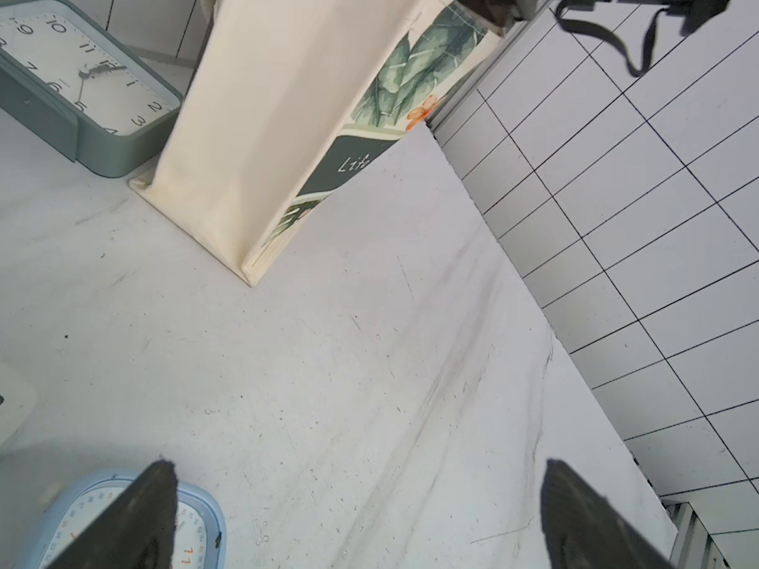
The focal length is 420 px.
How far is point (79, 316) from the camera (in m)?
0.277
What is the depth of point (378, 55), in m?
0.256
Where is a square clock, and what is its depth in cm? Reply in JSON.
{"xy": [69, 81], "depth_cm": 32.4}
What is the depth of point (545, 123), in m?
0.706
